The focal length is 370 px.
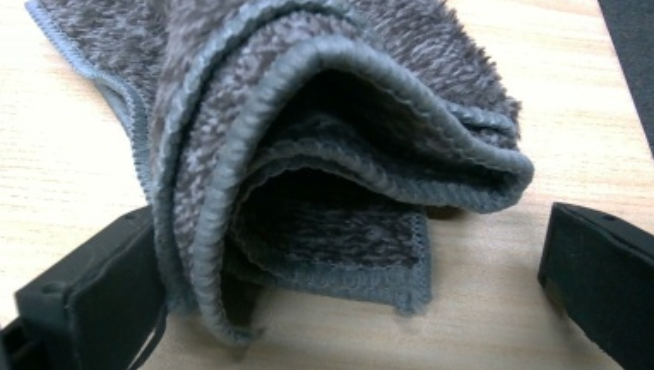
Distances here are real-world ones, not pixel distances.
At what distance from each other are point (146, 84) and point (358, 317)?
0.305 feet

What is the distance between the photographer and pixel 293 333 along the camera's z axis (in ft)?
0.297

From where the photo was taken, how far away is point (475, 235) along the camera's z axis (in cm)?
10.2

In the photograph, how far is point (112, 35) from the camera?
12.4cm

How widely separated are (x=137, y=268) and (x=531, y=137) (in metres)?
0.115

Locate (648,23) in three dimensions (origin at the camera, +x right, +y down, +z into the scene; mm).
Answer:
(898, -453, 1039)

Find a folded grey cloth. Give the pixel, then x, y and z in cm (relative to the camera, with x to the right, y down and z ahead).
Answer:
(326, 131), at (0.0, -0.9, 6.5)

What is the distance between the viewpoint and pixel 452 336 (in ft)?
0.296

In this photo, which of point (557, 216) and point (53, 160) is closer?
point (557, 216)

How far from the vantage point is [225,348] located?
0.292 feet

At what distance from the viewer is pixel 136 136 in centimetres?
10.8

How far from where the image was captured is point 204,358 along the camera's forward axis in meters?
0.088

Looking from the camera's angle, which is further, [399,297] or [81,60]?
[81,60]

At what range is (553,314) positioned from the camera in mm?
93

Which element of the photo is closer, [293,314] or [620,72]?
[293,314]

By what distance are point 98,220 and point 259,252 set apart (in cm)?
5.0

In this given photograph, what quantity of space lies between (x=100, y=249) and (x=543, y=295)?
0.101m

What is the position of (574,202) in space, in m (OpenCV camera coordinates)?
(0.072, 0.005, 0.107)
